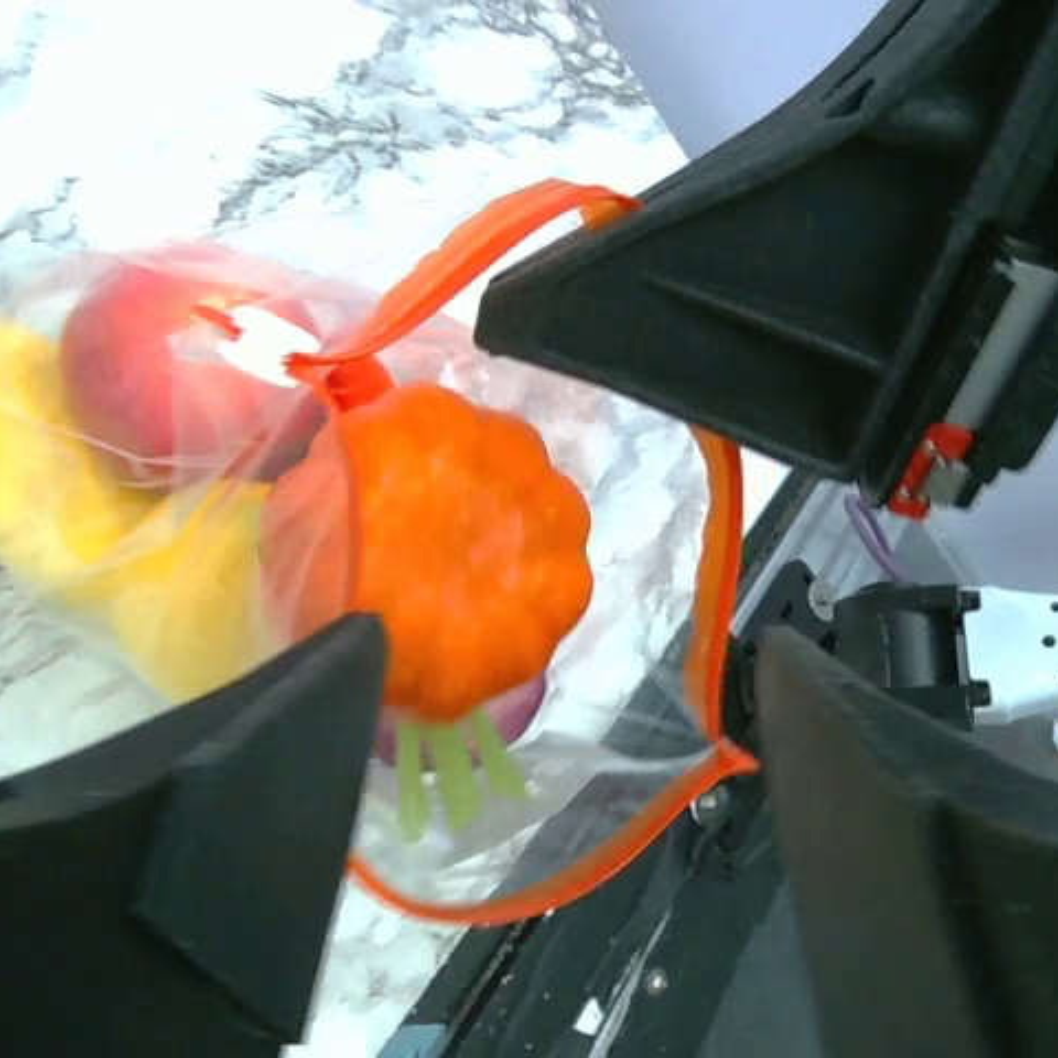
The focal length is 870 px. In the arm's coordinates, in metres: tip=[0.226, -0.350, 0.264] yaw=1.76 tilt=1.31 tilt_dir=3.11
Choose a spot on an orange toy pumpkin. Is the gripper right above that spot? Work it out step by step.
Orange toy pumpkin: at (426, 512)
Going straight down, the gripper lands at: (450, 682)
Error right in the picture ≈ -0.012 m
Error up in the picture ≈ 0.033 m
Picture right, in the arm's axes = (cos(yaw), sin(yaw)) = (cos(1.76), sin(1.76)) = (-0.188, 0.982)
Picture up, in the arm's axes = (-sin(yaw), cos(yaw)) = (-0.982, -0.188)
Move = error right · picture right + error up · picture up = -0.012 · (-0.188, 0.982) + 0.033 · (-0.982, -0.188) = (-0.030, -0.018) m
New position = tip + move = (0.226, -0.350) + (-0.030, -0.018) = (0.196, -0.368) m
Length of the move = √((-0.030)² + (-0.018)²) = 0.035 m
Lined up (within 0.02 m)? 0.035 ≥ 0.02, so no
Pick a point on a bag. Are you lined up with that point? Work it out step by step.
Bag: at (221, 450)
Going straight down, the gripper lands at: (450, 682)
Error right in the picture ≈ -0.034 m
Error up in the picture ≈ 0.072 m
Picture right, in the arm's axes = (cos(yaw), sin(yaw)) = (cos(1.76), sin(1.76)) = (-0.188, 0.982)
Picture up, in the arm's axes = (-sin(yaw), cos(yaw)) = (-0.982, -0.188)
Move = error right · picture right + error up · picture up = -0.034 · (-0.188, 0.982) + 0.072 · (-0.982, -0.188) = (-0.064, -0.047) m
New position = tip + move = (0.226, -0.350) + (-0.064, -0.047) = (0.162, -0.397) m
Length of the move = √((-0.064)² + (-0.047)²) = 0.079 m
Lined up (within 0.02 m)? 0.079 ≥ 0.02, so no
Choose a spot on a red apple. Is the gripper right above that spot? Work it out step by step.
Red apple: at (181, 336)
Going straight down, the gripper lands at: (450, 682)
Error right in the picture ≈ -0.049 m
Error up in the picture ≈ 0.105 m
Picture right, in the arm's axes = (cos(yaw), sin(yaw)) = (cos(1.76), sin(1.76)) = (-0.188, 0.982)
Picture up, in the arm's axes = (-sin(yaw), cos(yaw)) = (-0.982, -0.188)
Move = error right · picture right + error up · picture up = -0.049 · (-0.188, 0.982) + 0.105 · (-0.982, -0.188) = (-0.094, -0.068) m
New position = tip + move = (0.226, -0.350) + (-0.094, -0.068) = (0.132, -0.418) m
Length of the move = √((-0.094)² + (-0.068)²) = 0.116 m
Lined up (within 0.02 m)? 0.116 ≥ 0.02, so no
